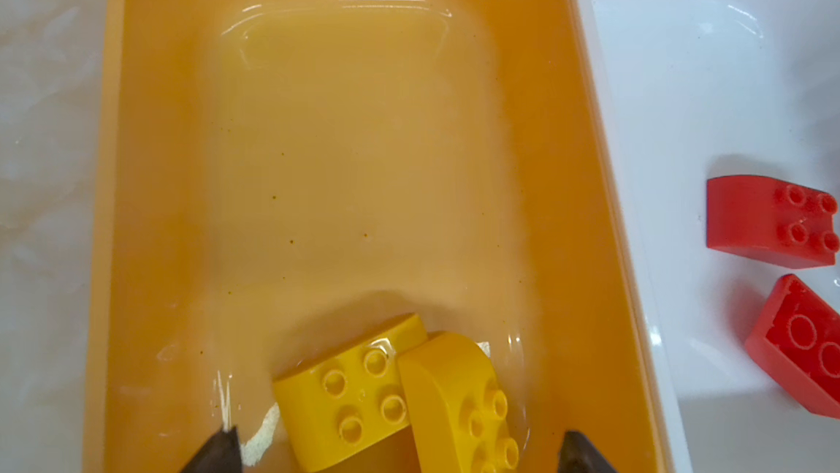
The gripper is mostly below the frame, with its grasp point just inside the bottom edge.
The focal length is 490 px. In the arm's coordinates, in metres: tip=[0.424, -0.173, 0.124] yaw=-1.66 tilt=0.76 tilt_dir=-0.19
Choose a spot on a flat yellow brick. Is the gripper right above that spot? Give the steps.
Flat yellow brick: at (346, 404)
Spot straight below the gripper: (369, 396)
Offset right in the picture ~ -0.009 m
Offset up in the picture ~ -0.003 m
Picture right, in the arm's axes = (cos(yaw), sin(yaw)) = (cos(-1.66), sin(-1.66)) = (-0.089, -0.996)
Picture up, in the arm's axes = (-sin(yaw), cos(yaw)) = (0.996, -0.089)
Move = offset right * picture right + offset up * picture up = -0.009 * (-0.089, -0.996) + (-0.003) * (0.996, -0.089) = (-0.002, 0.009) m
New position = tip + move = (0.424, -0.173) + (-0.002, 0.009) = (0.422, -0.164) m
Distance to move = sqrt((-0.002)**2 + 0.009**2) = 0.009 m
Lined up (within 0.02 m)? 0.009 < 0.02, so yes
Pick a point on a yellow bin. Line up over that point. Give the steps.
Yellow bin: at (151, 170)
Spot straight below the gripper: (369, 396)
Offset right in the picture ~ -0.078 m
Offset up in the picture ~ 0.071 m
Picture right, in the arm's axes = (cos(yaw), sin(yaw)) = (cos(-1.66), sin(-1.66)) = (-0.089, -0.996)
Picture up, in the arm's axes = (-sin(yaw), cos(yaw)) = (0.996, -0.089)
Move = offset right * picture right + offset up * picture up = -0.078 * (-0.089, -0.996) + 0.071 * (0.996, -0.089) = (0.078, 0.071) m
New position = tip + move = (0.424, -0.173) + (0.078, 0.071) = (0.502, -0.102) m
Distance to move = sqrt(0.078**2 + 0.071**2) = 0.105 m
Lined up before the move (within 0.02 m)? 0.105 >= 0.02, so no
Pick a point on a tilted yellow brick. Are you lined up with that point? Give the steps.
Tilted yellow brick: at (466, 436)
Spot straight below the gripper: (369, 396)
Offset right in the picture ~ 0.032 m
Offset up in the picture ~ -0.011 m
Picture right, in the arm's axes = (cos(yaw), sin(yaw)) = (cos(-1.66), sin(-1.66)) = (-0.089, -0.996)
Picture up, in the arm's axes = (-sin(yaw), cos(yaw)) = (0.996, -0.089)
Move = offset right * picture right + offset up * picture up = 0.032 * (-0.089, -0.996) + (-0.011) * (0.996, -0.089) = (-0.014, -0.031) m
New position = tip + move = (0.424, -0.173) + (-0.014, -0.031) = (0.410, -0.204) m
Distance to move = sqrt((-0.014)**2 + (-0.031)**2) = 0.034 m
Lined up (within 0.02 m)? 0.034 >= 0.02, so no
